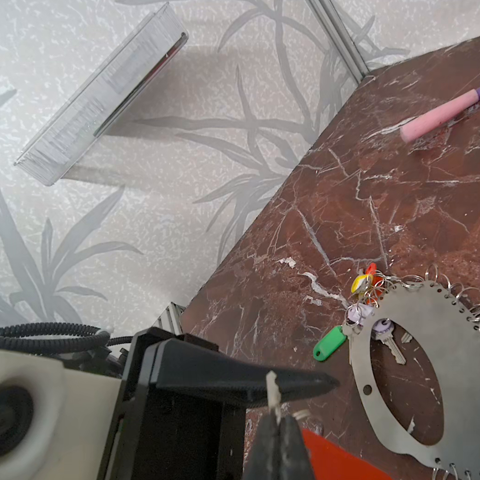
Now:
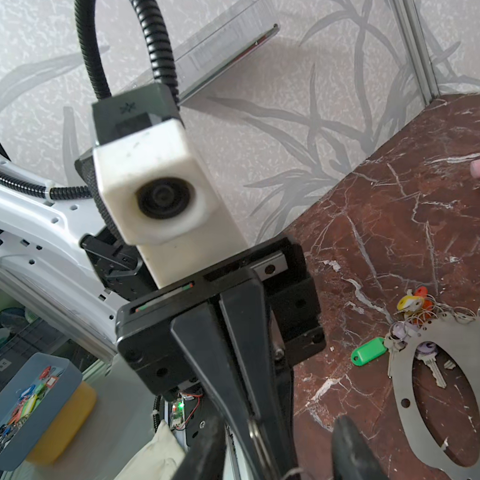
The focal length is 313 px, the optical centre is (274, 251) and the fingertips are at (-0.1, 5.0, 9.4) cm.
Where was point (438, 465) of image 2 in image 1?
[406, 450]
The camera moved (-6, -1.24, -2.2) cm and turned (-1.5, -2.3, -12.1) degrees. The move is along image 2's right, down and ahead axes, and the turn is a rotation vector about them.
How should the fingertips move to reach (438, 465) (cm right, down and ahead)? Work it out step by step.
In image 1: (406, 450)
Lens distortion: small
Without the rotation = (406, 450) rotated by (1.5, 2.3, 12.1) degrees = (374, 466)
Parallax in x = 374 - 438 = -64 px
Pixels from centre = 374 - 274 = 100 px
Depth = (focal length * move right - pixels from centre * move ahead) / parallax = (313 * (-6) - 100 * (-2.2)) / (-64) = (-1878 - (-220)) / (-64) = -1658 / (-64) = 25.9 cm
Right of the camera ≈ 13.7 cm
Down from the camera ≈ 16.7 cm
Offset = (right, down, depth) - fingertips = (13.7, 16.7, 25.9) - (-0.1, 5.0, 9.4) = (13.8, 11.7, 16.5) cm
Is that point where the fingertips would close? no
